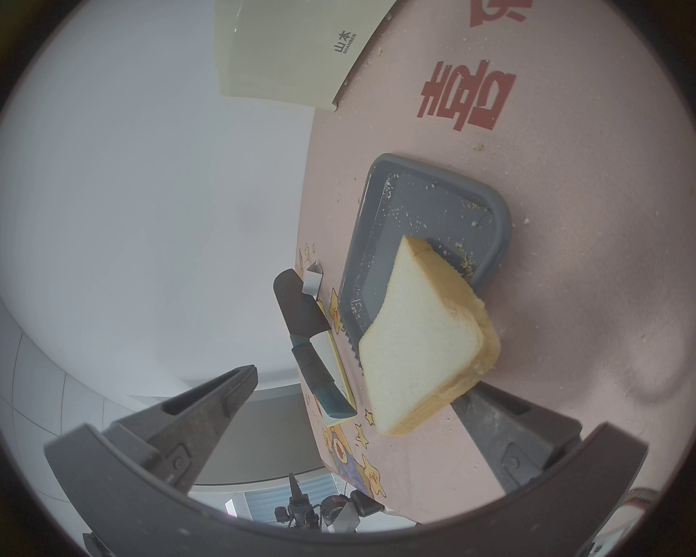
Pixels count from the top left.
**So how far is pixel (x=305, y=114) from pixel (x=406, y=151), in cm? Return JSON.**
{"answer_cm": 34.5}

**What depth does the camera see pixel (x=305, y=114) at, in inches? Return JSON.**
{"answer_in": 12.2}

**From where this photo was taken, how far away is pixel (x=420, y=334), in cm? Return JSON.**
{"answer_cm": 7.4}

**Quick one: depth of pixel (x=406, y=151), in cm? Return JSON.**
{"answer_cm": 10.8}

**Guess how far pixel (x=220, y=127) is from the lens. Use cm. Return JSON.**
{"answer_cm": 26.8}

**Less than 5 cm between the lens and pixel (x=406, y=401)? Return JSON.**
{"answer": false}

